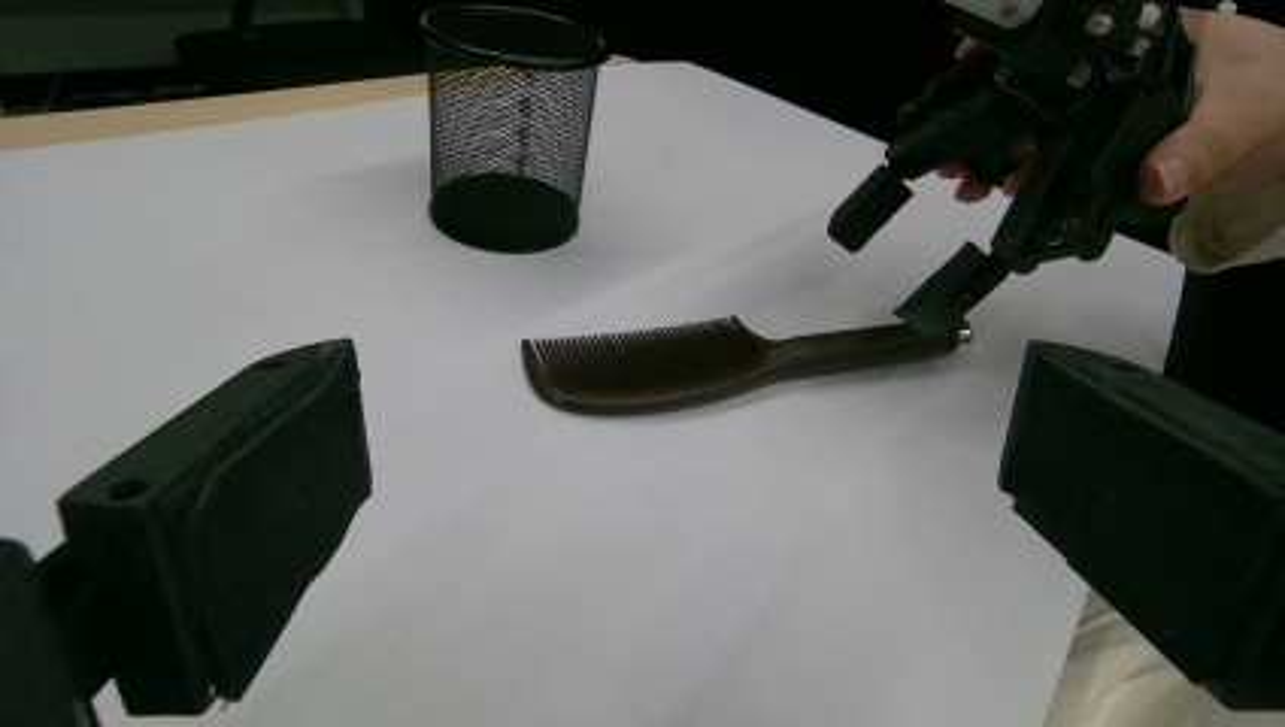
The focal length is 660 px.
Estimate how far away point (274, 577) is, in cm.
7.0
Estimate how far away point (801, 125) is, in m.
0.602
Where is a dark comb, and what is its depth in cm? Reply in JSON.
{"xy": [677, 368], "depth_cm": 28.5}
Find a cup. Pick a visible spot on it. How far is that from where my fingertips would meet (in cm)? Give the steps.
Where the fingertips would meet: at (700, 375), depth ≈ 11.2 cm
Cup: at (516, 207), depth ≈ 33.1 cm
Ahead = object depth - fingertip depth = 33.1 - 11.2 = 21.9 cm
Right of the fingertips ≈ -7.3 cm
Down from the fingertips ≈ -8.1 cm
Straight-line distance = sqrt(ahead^2 + right^2 + down^2) = sqrt(21.9^2 + (-7.3)^2 + (-8.1)^2) = 24.5 cm
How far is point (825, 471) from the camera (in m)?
0.263
